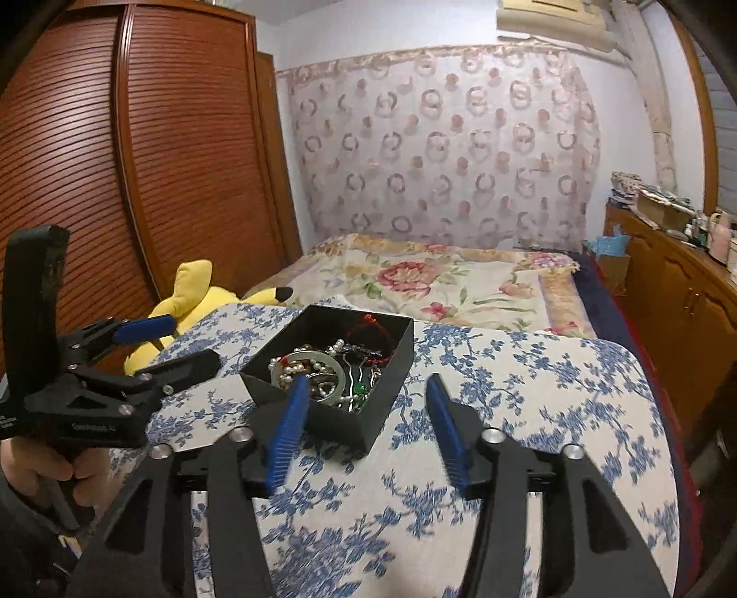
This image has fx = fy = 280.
Estimate the distance that separates the spot at (283, 91) and the spot at (424, 273). Use m. A rough figure will do. Leave out the unit. 2.0
What distance separates the spot at (285, 102) from the camera (m)? A rough figure will do. Leave out the unit. 1.8
Say the depth of the spot at (283, 91). Use m. A rough figure will do. Leave out the unit. 1.7
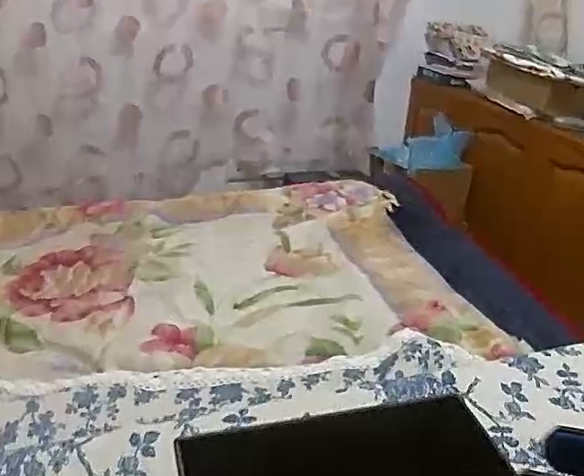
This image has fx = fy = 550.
Estimate the distance that separates the spot at (363, 89) and the spot at (225, 92). Use m. A rough figure will do. Leave out the unit. 0.5
What distance separates the spot at (363, 89) from the camera (m)? A rough figure will do. Leave out the unit. 2.1
Say the depth of the spot at (278, 59). Use m. A rough figure will do. Leave out the unit. 2.0
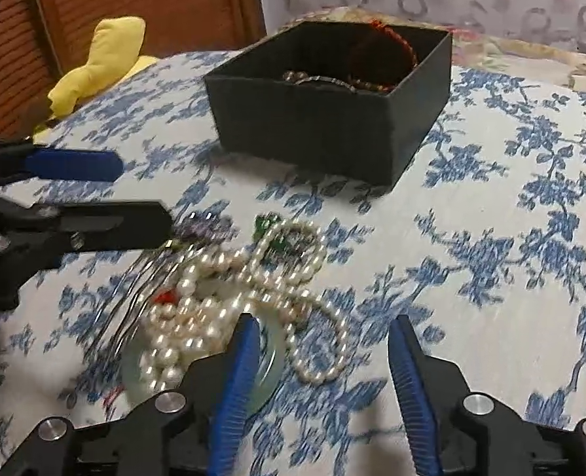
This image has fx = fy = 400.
Estimate the distance that separates the spot at (90, 192) and the spot at (429, 220). Use m. A rough figure will do. Leave out the unit. 0.2
What distance separates the spot at (79, 81) from the camera (m)? A rough figure will do. Leave out the unit. 0.6
Say the depth of the spot at (90, 192). Use m. A rough figure will do. Leave out the unit. 0.3
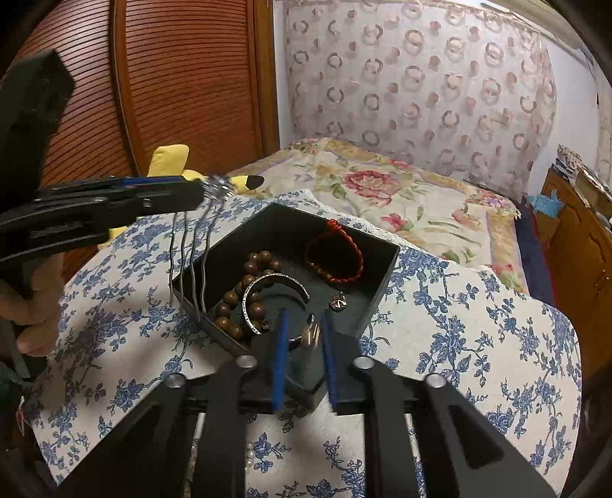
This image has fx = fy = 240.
Estimate the distance that separates the spot at (472, 166) and the spot at (346, 76). Use m. A rough figure will do. Leave out the unit. 1.3
What distance separates the spot at (472, 166) from the camera (m)? A rough figure will do. Leave out the unit. 1.4
Say the depth of the spot at (299, 125). Use m. A rough figure will do. Leave out the unit. 2.0
